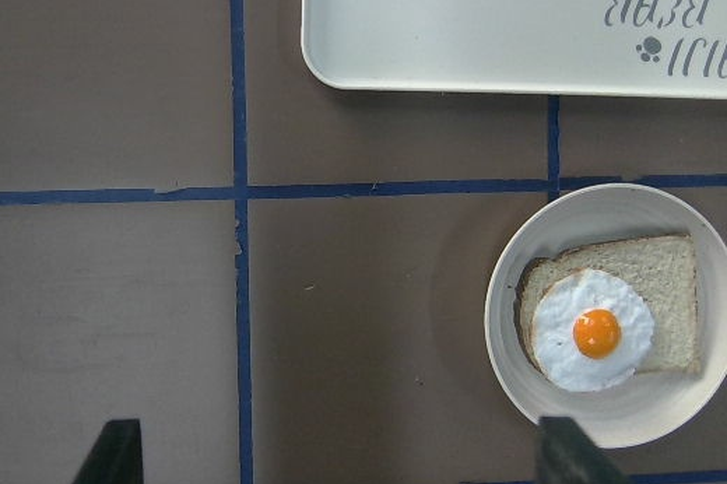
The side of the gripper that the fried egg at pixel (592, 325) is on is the right.
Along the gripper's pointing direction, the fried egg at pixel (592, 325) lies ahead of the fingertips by 0.306 m.
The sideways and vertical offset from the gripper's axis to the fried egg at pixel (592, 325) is 0.209 m right and 0.066 m down.
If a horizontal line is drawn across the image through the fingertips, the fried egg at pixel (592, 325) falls above it.
